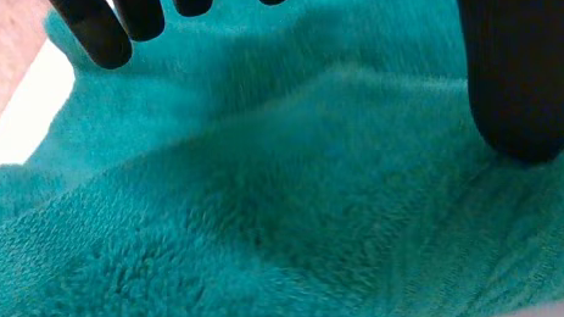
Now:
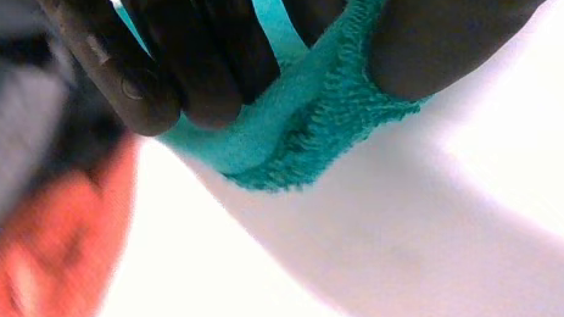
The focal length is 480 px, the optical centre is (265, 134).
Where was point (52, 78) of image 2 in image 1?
out of view
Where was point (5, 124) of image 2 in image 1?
out of view
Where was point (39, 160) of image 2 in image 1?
out of view
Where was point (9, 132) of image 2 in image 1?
out of view
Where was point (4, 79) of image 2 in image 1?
out of view
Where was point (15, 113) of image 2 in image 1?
out of view
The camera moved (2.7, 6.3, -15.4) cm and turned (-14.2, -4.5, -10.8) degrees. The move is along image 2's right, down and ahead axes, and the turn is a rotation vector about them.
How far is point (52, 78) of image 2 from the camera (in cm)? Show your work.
Same point in image 1: out of view, so can't triangulate
Depth ~ 28.0 cm
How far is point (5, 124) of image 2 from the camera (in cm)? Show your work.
Same point in image 1: out of view, so can't triangulate
Depth ~ 27.5 cm
